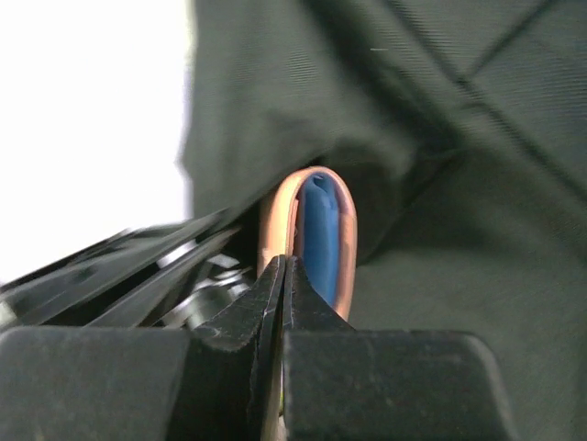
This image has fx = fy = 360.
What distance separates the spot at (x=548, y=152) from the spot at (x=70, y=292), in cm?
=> Somewhere around 25.0 centimetres.
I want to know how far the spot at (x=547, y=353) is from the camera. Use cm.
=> It's roughly 20.6 centimetres from the lens.
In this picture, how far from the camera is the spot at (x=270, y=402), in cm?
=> Approximately 6.7 centimetres.
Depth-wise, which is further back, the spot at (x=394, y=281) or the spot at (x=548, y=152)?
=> That's the spot at (x=394, y=281).
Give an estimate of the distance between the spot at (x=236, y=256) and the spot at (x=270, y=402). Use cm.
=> About 18.3 centimetres, straight-line.
